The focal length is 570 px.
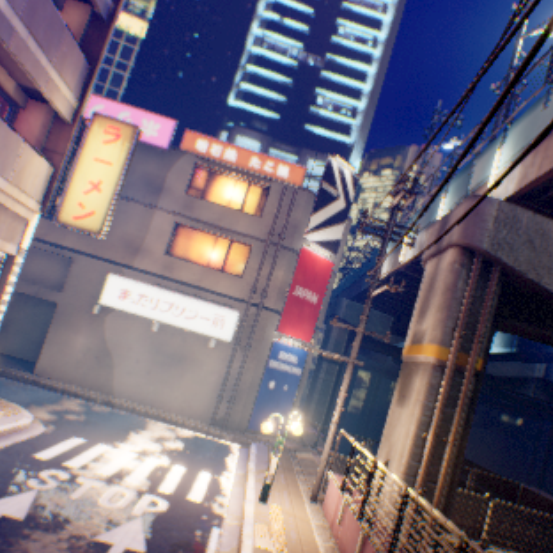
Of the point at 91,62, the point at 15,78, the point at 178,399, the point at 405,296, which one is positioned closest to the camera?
the point at 15,78

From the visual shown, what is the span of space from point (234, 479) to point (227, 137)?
1756 inches

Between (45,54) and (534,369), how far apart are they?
37.8 metres

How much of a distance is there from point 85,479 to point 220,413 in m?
13.1

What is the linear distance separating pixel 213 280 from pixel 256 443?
768cm

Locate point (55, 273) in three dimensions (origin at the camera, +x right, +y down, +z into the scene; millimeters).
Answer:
(-9944, -48, 26617)

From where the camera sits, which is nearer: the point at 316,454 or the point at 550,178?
the point at 550,178

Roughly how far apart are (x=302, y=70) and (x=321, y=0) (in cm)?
776

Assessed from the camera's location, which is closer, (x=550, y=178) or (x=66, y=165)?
(x=550, y=178)

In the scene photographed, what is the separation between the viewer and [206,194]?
27652 mm

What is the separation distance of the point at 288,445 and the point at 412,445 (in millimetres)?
11993

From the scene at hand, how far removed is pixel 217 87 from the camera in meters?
57.4

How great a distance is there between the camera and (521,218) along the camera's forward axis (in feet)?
48.4

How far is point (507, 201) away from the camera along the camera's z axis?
14.9 meters

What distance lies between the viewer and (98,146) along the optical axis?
1665 cm

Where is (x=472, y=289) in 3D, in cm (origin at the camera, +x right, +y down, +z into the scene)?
(523, 38, 1472)

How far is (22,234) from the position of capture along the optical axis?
16202mm

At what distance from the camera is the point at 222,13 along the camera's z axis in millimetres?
58513

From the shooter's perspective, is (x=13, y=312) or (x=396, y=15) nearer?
(x=13, y=312)

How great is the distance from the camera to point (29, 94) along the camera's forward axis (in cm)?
1662

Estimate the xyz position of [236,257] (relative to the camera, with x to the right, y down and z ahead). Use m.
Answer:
(-1.80, -0.82, 27.25)

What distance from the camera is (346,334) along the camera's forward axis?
40.8m

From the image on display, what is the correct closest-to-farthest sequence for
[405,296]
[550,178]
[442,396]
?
[550,178] < [442,396] < [405,296]
